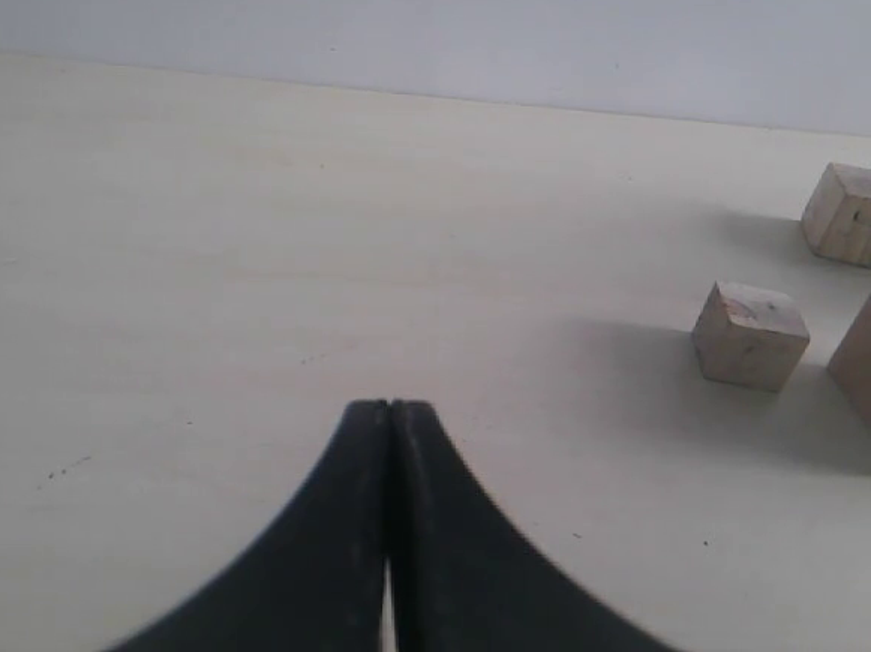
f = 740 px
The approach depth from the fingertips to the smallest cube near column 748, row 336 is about 24 cm.
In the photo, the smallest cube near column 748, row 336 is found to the right of the gripper.
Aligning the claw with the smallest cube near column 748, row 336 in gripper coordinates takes 18 cm to the right and 10 cm down.
